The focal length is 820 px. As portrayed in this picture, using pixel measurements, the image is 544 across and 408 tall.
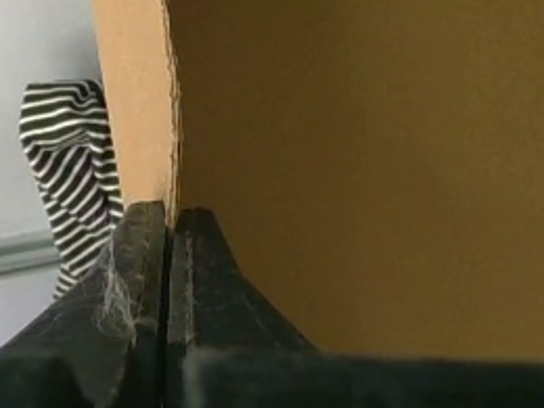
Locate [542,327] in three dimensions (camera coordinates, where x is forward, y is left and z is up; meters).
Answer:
(0.239, -0.073, -0.033)

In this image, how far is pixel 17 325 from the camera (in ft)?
2.519

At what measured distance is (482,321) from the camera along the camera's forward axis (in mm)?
231

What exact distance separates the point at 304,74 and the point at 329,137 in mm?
17

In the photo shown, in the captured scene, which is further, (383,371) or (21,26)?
(21,26)

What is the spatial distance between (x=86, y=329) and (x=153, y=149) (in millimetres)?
61

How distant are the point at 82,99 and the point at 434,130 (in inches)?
14.37

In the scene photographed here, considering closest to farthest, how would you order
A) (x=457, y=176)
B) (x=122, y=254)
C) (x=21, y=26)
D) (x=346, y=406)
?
(x=346, y=406), (x=122, y=254), (x=457, y=176), (x=21, y=26)

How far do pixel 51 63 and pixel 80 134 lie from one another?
8.2cm

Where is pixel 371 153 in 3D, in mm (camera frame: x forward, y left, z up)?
(214, -25, 13)

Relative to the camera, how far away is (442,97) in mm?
224

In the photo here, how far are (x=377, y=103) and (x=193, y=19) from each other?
55 millimetres

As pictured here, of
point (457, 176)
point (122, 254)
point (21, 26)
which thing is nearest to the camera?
point (122, 254)

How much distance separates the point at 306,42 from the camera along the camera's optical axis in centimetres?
20.4

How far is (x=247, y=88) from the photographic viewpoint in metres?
0.197

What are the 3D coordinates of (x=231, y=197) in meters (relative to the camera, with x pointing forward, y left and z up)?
(0.194, 0.010, 0.002)

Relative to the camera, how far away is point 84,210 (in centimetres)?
57.6

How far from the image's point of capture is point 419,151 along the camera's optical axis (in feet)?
0.727

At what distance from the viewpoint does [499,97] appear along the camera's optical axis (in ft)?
0.762

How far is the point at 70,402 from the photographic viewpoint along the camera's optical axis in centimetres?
4.2

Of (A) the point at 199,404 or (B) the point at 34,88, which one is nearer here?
(A) the point at 199,404

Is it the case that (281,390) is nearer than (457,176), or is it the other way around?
(281,390)

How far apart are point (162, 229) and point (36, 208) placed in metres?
0.644
